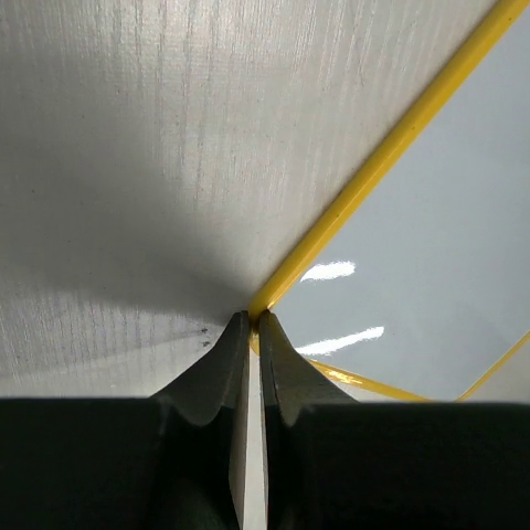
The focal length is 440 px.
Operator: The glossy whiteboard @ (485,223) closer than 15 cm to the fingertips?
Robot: Yes
